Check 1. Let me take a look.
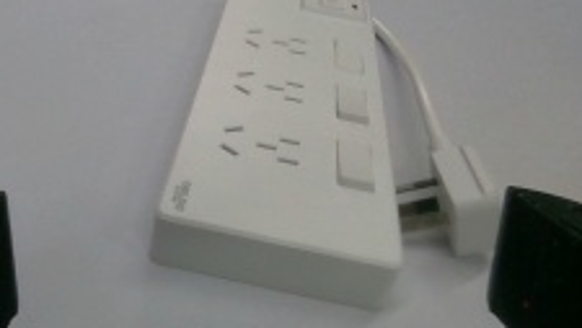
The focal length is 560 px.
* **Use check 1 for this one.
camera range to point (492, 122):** 32.9 centimeters
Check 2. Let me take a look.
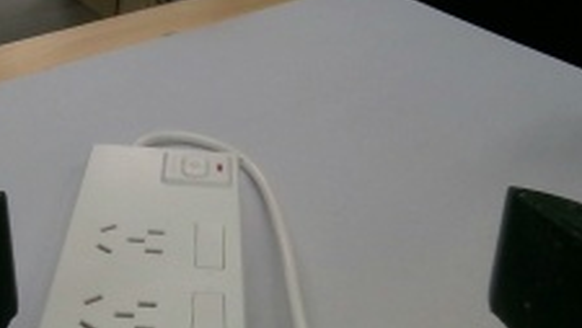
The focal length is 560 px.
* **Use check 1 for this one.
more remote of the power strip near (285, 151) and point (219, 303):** The power strip near (285, 151)
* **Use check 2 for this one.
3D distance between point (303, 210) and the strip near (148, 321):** 13.5 centimeters
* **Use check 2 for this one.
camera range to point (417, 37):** 56.3 centimeters
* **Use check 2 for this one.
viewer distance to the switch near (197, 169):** 30.7 centimeters
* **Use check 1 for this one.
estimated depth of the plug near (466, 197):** 21.9 centimeters
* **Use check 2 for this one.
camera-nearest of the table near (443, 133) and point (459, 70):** The table near (443, 133)
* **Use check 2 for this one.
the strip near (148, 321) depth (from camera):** 22.5 centimeters
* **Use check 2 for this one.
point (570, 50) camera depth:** 102.8 centimeters
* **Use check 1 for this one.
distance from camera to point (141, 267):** 19.7 centimeters
